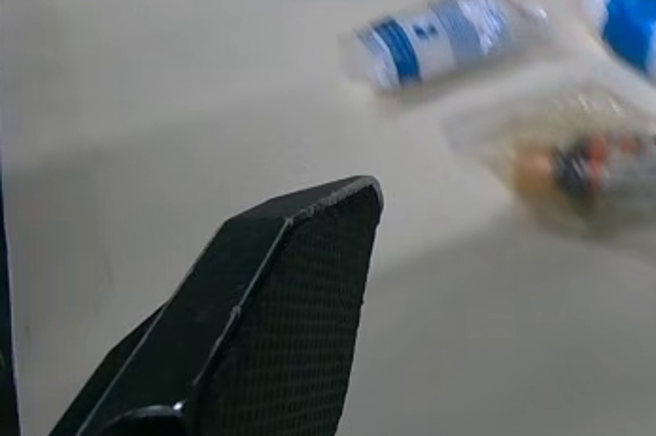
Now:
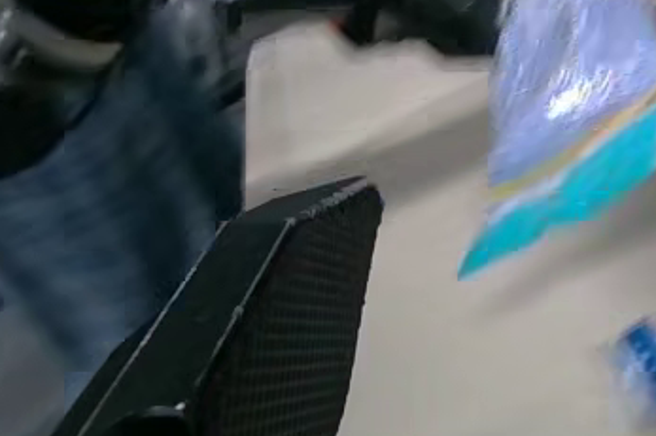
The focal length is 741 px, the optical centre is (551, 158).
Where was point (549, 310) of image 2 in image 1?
[309, 31]
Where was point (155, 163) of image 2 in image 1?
out of view
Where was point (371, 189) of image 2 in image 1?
on the gripper
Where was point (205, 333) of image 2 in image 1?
on the gripper
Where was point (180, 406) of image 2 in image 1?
on the gripper
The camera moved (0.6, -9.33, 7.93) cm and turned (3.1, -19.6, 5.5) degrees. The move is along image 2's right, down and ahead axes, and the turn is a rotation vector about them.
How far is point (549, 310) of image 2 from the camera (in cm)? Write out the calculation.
Match in image 1: (309, 31)
Lens distortion: small
Corrected for the turn = (309, 31) rotated by (-3.1, 19.6, -5.5) degrees = (563, 88)
Shift in y = 88 - 310 = -222 px
Pixels from centre = 88 - 158 = -70 px
Depth = (focal length × move down - pixels from centre × move ahead) / shift = (741 × (-9.33) - (-70) × 7.93) / (-222) = (-6913.53 - (-555.1)) / (-222) = -6358.43 / (-222) = 28.6 cm
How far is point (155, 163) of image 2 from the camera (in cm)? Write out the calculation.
Match in image 1: out of view, so can't triangulate
Estimated depth ≈ 89.5 cm
